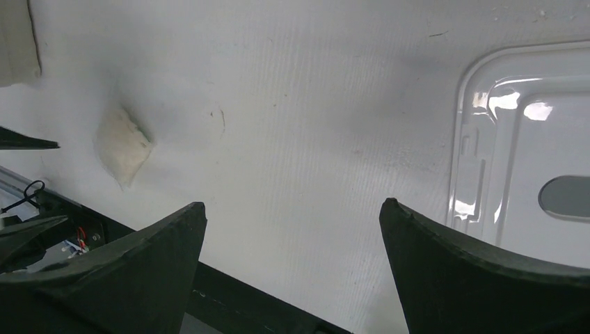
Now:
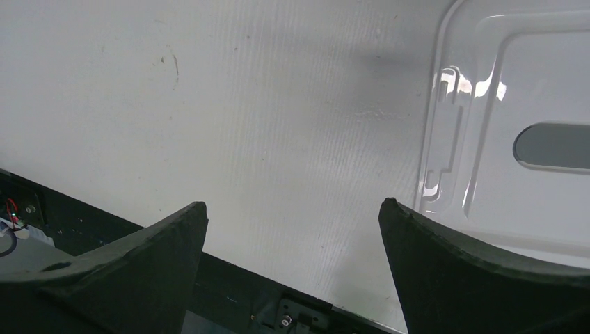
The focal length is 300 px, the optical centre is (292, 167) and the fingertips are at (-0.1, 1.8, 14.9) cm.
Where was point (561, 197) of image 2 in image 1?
out of view
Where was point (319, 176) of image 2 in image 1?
[351, 217]
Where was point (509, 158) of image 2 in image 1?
[535, 208]
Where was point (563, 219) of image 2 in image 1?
out of view
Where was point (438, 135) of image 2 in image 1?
[462, 184]
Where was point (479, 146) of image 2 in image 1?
[503, 196]
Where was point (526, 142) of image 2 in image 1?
[551, 193]
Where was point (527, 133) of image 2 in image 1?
[552, 184]
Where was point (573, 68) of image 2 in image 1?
out of view
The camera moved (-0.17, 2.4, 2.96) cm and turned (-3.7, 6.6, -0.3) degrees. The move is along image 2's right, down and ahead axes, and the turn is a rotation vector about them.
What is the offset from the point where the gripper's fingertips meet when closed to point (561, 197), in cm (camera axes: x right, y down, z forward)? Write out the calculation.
In image 1: out of view, so can't triangulate
Estimated depth ≈ 22.3 cm
Right of the camera ≈ 20.5 cm
Down from the camera ≈ 2.3 cm
From the fingertips = (right, down, depth) - fingertips = (20.5, 2.3, 22.3) - (-0.1, 1.8, 14.9) = (20.6, 0.5, 7.4) cm
If I closed now, would that point be between the fingertips? no
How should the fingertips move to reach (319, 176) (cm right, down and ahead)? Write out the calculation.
In image 1: (351, 217)
Lens distortion: small
With the camera's turn undone = (351, 217) rotated by (3.7, -6.6, 0.3) degrees = (315, 197)
Shift in y = 197 - 176 = 21 px
Pixels from centre = 197 - 167 = 30 px
Depth = (focal length * move down - pixels from centre * move ahead) / shift = (300 * 2.4 - 30 * 2.96) / 21 = (720 - 88.8) / 21 = 631.2 / 21 = 30.1 cm
Right of the camera = (x - centre x) * depth / focal length = (319 - 292) * 30.1 / 300 = 2.7 cm
Down from the camera = (y - centre y) * depth / focal length = (176 - 167) * 30.1 / 300 = 0.9 cm
From the fingertips = (right, down, depth) - fingertips = (2.7, 0.9, 30.1) - (-0.1, 1.8, 14.9) = (2.8, -0.9, 15.2) cm
If I closed now, would that point be between the fingertips? no
